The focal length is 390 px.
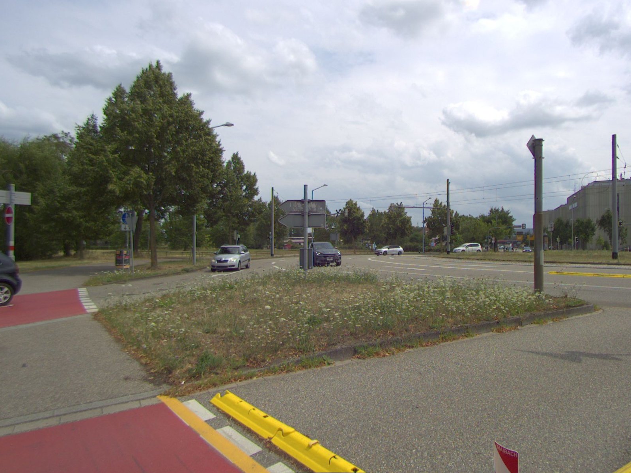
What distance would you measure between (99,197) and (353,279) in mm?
15270

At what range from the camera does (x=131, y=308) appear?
787 cm

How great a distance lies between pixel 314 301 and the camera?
808 centimetres

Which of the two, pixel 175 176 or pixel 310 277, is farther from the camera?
pixel 175 176

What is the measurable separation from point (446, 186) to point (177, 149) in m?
33.2

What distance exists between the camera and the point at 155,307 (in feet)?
27.1

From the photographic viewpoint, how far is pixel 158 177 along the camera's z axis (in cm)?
2478

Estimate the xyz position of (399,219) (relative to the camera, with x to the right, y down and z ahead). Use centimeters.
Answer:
(1571, -305, 7156)

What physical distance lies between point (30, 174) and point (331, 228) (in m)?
48.0

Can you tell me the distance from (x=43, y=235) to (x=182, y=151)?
59.0ft

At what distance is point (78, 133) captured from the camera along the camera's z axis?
20.9 m

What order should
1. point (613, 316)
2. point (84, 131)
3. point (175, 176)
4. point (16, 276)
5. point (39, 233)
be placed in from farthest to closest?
point (39, 233)
point (175, 176)
point (84, 131)
point (16, 276)
point (613, 316)

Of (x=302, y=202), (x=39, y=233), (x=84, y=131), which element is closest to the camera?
(x=302, y=202)

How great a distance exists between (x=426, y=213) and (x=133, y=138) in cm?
6238

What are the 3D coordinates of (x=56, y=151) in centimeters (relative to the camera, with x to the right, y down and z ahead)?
(-2406, -765, 3751)

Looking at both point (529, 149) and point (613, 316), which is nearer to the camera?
point (613, 316)

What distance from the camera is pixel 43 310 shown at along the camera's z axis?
889 centimetres

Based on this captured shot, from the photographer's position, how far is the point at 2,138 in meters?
33.9

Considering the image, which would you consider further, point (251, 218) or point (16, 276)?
point (251, 218)

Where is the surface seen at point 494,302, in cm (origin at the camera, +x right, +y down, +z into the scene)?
(330, 117, 698)

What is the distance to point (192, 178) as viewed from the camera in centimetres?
2295

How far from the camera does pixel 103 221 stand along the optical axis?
34.4 meters

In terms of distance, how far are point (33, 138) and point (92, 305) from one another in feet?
117
